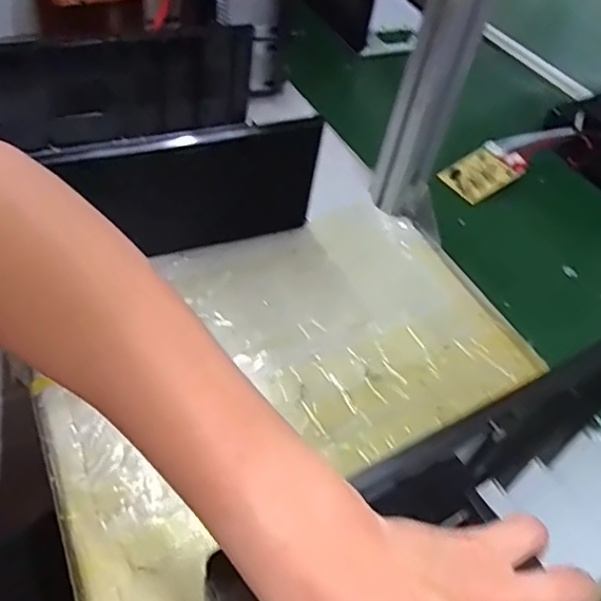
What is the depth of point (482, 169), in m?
0.714
